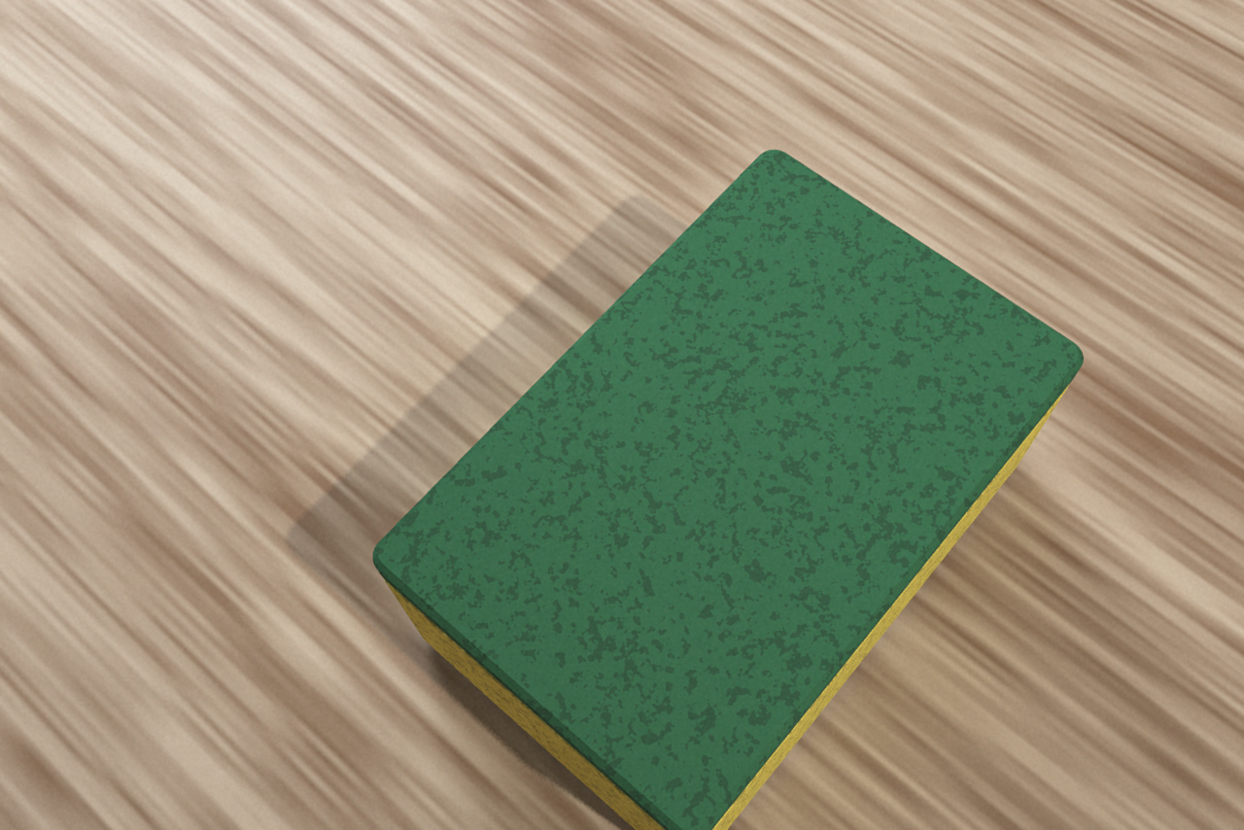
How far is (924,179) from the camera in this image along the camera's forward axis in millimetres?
250

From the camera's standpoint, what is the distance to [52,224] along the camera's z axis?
0.253 metres

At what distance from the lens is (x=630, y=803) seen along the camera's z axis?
17.3 centimetres

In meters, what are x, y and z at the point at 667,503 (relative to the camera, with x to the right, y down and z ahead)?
(0.006, 0.013, 0.180)

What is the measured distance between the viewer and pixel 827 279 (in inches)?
7.66

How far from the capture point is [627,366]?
0.621 feet

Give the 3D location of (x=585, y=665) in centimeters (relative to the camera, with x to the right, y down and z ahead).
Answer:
(-0.5, 3.4, 17.1)

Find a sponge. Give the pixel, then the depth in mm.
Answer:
(725,494), 180 mm

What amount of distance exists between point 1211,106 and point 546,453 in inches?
6.39

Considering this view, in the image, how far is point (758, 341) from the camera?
190 mm

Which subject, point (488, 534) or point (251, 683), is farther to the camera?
point (251, 683)

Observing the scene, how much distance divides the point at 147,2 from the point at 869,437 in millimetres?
191

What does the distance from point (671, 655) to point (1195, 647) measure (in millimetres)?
96

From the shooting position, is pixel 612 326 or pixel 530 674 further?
pixel 612 326

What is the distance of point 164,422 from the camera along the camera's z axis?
0.233 m

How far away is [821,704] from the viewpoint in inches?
7.53

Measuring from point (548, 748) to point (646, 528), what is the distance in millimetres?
45
